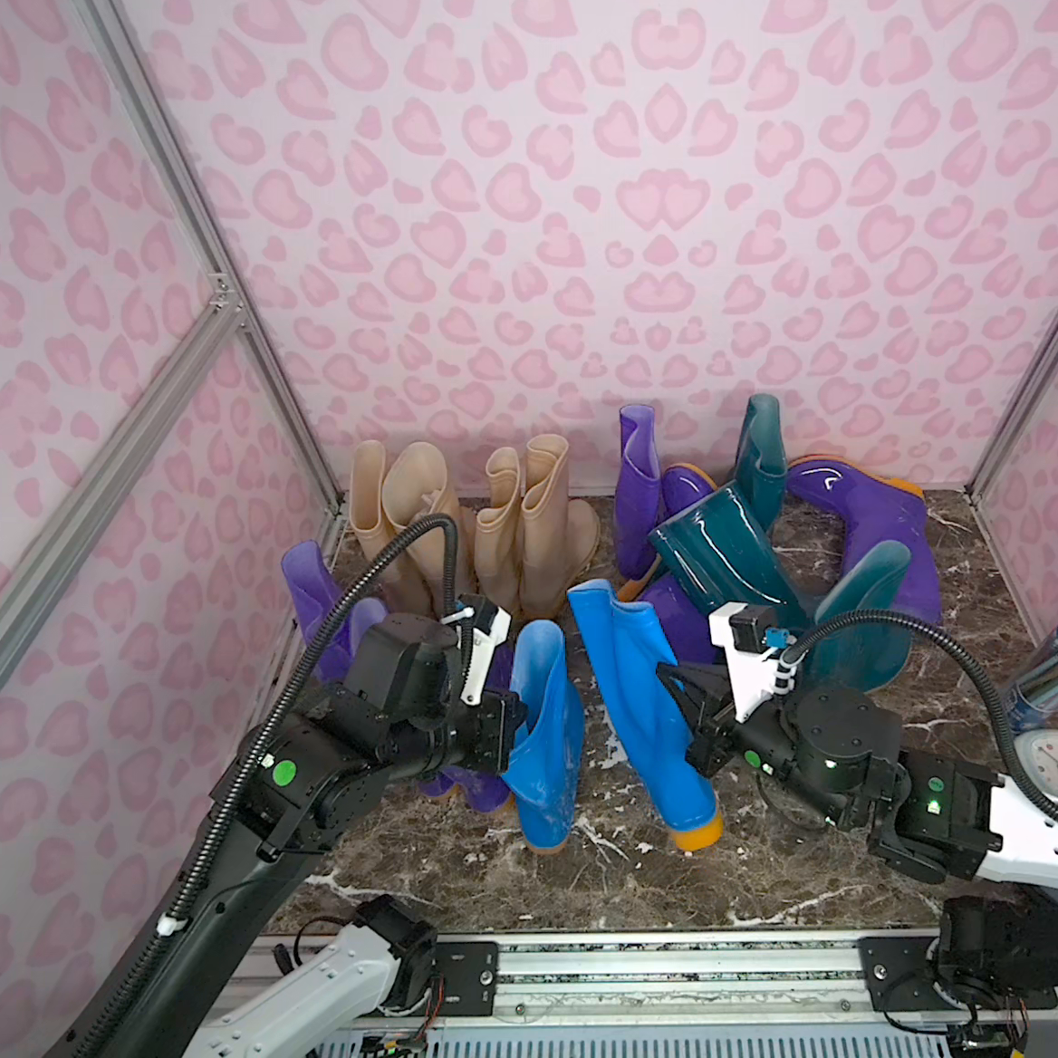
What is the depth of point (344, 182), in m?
0.870
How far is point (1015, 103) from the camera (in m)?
0.803
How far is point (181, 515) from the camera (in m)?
0.880
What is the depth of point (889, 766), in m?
0.457
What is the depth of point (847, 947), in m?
0.784
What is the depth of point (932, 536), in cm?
117.1
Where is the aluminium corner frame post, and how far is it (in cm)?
(228, 313), 91.5 cm
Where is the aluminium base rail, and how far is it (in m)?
(764, 996), 0.738 m
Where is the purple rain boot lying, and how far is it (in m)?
(647, 497), 0.907 m
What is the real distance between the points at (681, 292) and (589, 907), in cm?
82.8
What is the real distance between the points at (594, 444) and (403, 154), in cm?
51.5
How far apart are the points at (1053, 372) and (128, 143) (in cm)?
127.4
